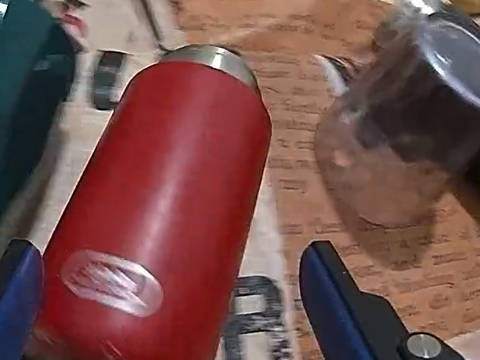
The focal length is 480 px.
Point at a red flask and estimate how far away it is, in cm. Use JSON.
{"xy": [147, 243], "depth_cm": 12.5}
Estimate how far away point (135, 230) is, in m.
0.127
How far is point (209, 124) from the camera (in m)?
0.153
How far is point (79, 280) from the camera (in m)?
0.118
